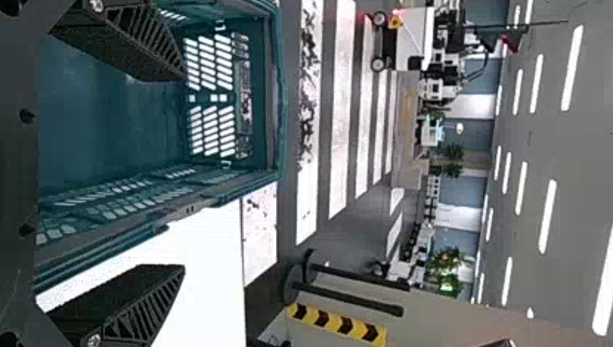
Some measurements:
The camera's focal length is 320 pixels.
Is it more than 31 metres from the camera to the spot at pixel (x=439, y=204)?
=> No
Work out how much farther the spot at pixel (x=461, y=99) lies from the camera than the spot at pixel (x=229, y=325) does. In metres, please.
=> 12.46 metres
Need to know the nearer one: the spot at pixel (x=479, y=98) or the spot at pixel (x=278, y=47).
=> The spot at pixel (x=278, y=47)
how much further is the spot at pixel (x=460, y=114) than the spot at pixel (x=198, y=19) from the cam
In metres, please.
=> 12.76 metres
Estimate, in the real 3D scene, the distance from the spot at pixel (x=439, y=204) to the spot at pixel (x=229, y=325). In metres, please.
=> 14.85 metres
For the log: distance between the spot at pixel (x=479, y=98) and the spot at pixel (x=461, y=99) (metres)?
=> 0.65 metres
